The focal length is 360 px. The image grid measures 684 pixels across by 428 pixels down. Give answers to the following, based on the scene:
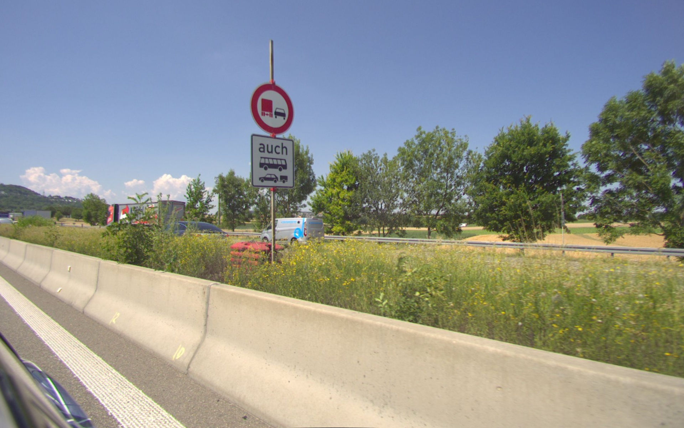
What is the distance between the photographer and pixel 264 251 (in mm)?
7857

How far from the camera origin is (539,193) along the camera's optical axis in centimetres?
2093

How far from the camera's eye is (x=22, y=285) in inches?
326

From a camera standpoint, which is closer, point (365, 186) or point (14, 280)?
point (14, 280)

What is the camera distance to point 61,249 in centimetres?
906

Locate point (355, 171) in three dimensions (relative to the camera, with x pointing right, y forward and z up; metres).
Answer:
(1.60, 30.16, 3.41)

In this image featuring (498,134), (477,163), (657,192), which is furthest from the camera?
(477,163)

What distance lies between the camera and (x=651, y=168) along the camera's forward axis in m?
18.3

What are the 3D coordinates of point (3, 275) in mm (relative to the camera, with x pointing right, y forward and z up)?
(-9402, 10019, -1712)

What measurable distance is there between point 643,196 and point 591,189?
2.88 m

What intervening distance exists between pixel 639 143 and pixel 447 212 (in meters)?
11.4

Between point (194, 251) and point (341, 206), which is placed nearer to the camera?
point (194, 251)

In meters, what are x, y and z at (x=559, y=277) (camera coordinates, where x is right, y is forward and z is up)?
(1.57, 2.51, -0.44)

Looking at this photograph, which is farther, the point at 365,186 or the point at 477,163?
the point at 365,186

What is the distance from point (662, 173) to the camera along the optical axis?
17488 millimetres

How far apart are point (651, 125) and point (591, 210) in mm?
5079

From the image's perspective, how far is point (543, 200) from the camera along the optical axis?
2029cm

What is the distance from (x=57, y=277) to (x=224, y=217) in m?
38.3

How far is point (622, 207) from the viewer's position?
19.2m

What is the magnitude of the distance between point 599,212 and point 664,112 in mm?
5729

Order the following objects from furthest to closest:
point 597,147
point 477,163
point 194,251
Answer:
point 477,163
point 597,147
point 194,251

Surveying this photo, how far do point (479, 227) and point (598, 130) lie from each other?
330 inches

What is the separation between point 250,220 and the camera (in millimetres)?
46256
